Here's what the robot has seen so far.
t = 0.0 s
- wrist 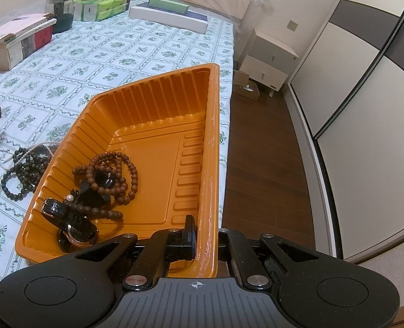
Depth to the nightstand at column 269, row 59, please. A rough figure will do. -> I'd say 1.51 metres.
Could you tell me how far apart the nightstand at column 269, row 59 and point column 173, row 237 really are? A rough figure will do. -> It's about 1.78 metres.
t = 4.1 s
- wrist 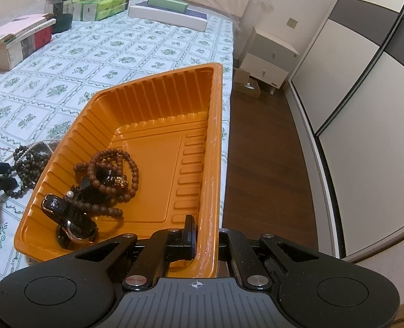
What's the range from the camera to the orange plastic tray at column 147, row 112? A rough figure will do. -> About 0.31 metres from the camera.
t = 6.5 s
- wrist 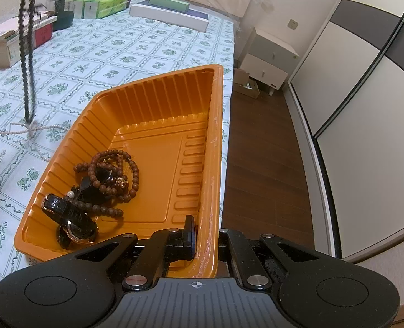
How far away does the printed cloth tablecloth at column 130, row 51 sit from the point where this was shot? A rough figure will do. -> I'd say 0.51 metres.
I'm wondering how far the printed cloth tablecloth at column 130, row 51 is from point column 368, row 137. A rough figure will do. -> ~1.14 metres
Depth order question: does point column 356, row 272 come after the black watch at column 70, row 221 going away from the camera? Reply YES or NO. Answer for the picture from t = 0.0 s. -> NO
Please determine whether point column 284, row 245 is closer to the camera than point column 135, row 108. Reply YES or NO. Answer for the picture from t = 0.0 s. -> YES
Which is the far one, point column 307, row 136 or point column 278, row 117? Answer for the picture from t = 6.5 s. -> Point column 278, row 117 lies farther out.
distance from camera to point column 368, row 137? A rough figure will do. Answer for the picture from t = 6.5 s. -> Looks like 0.83 metres.
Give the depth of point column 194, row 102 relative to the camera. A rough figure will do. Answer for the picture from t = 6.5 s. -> Close to 0.29 metres.
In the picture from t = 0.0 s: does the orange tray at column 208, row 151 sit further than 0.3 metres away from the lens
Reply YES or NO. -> NO
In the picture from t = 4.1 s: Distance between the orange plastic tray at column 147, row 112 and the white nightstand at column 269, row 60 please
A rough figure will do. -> I get 1.59 metres.
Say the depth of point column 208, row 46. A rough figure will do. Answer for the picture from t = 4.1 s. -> Close to 0.68 metres.
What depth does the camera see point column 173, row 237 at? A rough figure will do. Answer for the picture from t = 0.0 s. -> The depth is 0.09 metres.
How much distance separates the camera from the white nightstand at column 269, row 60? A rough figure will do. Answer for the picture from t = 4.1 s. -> It's about 1.52 metres away.
